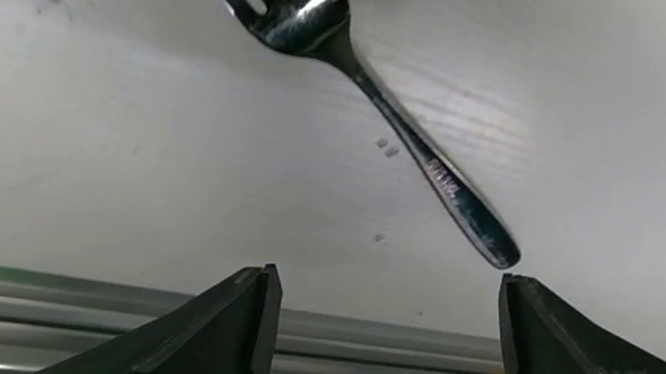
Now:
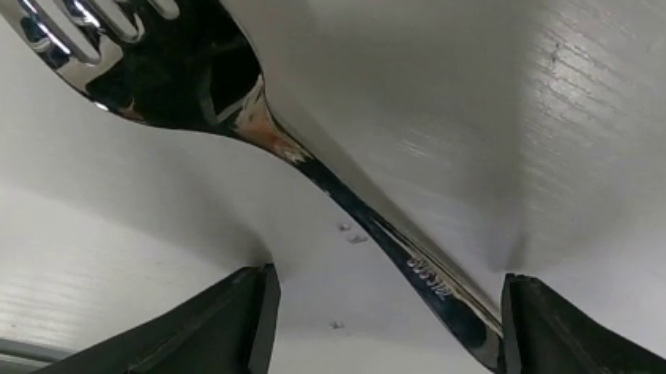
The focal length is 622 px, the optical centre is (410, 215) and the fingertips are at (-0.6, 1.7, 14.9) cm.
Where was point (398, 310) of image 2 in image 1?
[423, 215]
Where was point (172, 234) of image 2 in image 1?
[271, 160]
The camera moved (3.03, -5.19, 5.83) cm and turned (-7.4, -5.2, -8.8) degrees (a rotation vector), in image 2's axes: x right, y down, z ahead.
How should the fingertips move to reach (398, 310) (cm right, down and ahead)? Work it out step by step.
Same point in image 1: (423, 215)
Lens distortion: small
With the camera's turn undone = (423, 215) rotated by (7.4, 5.2, 8.8) degrees = (486, 141)
Disparity in y = 141 - 310 = -169 px
Pixels from centre = 141 - 215 = -74 px
Depth = (focal length · move down - pixels from centre · move ahead) / disparity = (622 · (-5.19) - (-74) · 5.83) / (-169) = (-3228.18 - (-431.42)) / (-169) = -2796.76 / (-169) = 16.5 cm
Right of the camera = (x - centre x) · depth / focal length = (398 - 410) · 16.5 / 622 = -0.3 cm
Down from the camera = (y - centre y) · depth / focal length = (310 - 215) · 16.5 / 622 = 2.5 cm
Offset = (right, down, depth) - fingertips = (-0.3, 2.5, 16.5) - (-0.6, 1.7, 14.9) = (0.3, 0.8, 1.6) cm
Between the fingers? no
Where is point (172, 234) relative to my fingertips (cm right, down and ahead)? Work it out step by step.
Same point in image 1: (271, 160)
Lens distortion: small
With the camera's turn undone = (271, 160) rotated by (7.4, 5.2, 8.8) degrees = (343, 63)
Disparity in x = 343 - 172 = 171 px
Pixels from centre = 343 - 410 = -67 px
Depth = (focal length · move right - pixels from centre · move ahead) / disparity = (622 · 3.03 - (-67) · 5.83) / 171 = (1884.66 - (-390.61)) / 171 = 2275.27 / 171 = 13.3 cm
Right of the camera = (x - centre x) · depth / focal length = (172 - 410) · 13.3 / 622 = -5.1 cm
Down from the camera = (y - centre y) · depth / focal length = (234 - 215) · 13.3 / 622 = 0.4 cm
Offset = (right, down, depth) - fingertips = (-5.1, 0.4, 13.3) - (-0.6, 1.7, 14.9) = (-4.5, -1.3, -1.6) cm
Between the fingers? no
